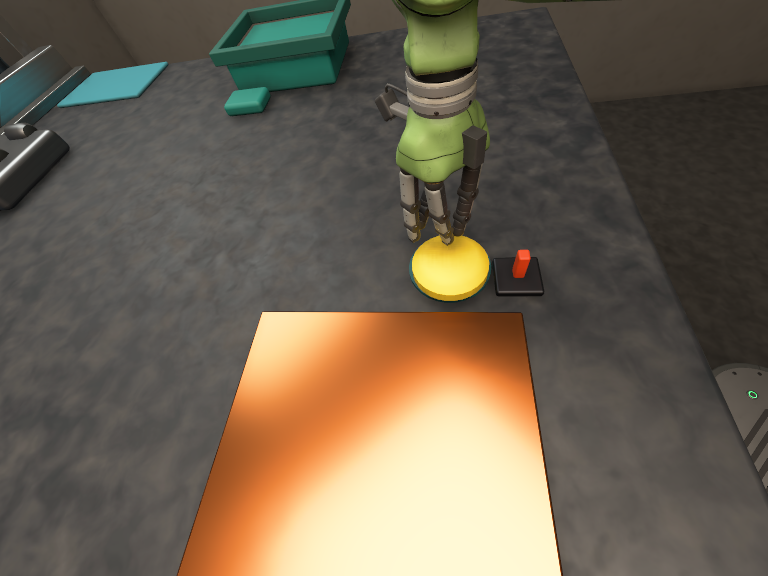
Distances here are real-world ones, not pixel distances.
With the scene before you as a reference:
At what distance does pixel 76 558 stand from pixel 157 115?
985mm

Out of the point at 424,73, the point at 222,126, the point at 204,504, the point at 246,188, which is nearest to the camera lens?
the point at 424,73

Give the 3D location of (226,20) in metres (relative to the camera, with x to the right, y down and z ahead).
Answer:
(-0.821, -1.394, 1.698)

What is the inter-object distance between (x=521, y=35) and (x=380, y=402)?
951 mm

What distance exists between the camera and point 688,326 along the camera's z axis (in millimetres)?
379

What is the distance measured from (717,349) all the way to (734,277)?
1.078 ft

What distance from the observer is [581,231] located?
47.2 cm

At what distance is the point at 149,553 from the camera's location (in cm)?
33.9

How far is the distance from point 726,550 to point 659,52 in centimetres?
226.2

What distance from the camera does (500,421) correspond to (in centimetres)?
34.8

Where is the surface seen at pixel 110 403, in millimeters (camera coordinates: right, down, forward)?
(-370, 156, 441)

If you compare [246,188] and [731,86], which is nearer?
[246,188]

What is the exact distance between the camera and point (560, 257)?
454 millimetres

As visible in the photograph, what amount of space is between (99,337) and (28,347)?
125mm

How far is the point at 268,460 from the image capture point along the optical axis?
1.190 feet

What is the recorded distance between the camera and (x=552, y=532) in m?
0.293

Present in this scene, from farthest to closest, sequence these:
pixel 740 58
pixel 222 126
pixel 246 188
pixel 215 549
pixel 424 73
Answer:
pixel 740 58 → pixel 222 126 → pixel 246 188 → pixel 215 549 → pixel 424 73

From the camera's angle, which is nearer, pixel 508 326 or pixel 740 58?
pixel 508 326

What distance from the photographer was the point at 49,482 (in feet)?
1.299

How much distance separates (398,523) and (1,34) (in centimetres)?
174.8

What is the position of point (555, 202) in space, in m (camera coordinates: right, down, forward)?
(0.268, -0.134, 0.509)

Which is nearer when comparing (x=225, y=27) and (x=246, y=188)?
(x=246, y=188)

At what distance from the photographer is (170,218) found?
25.17 inches
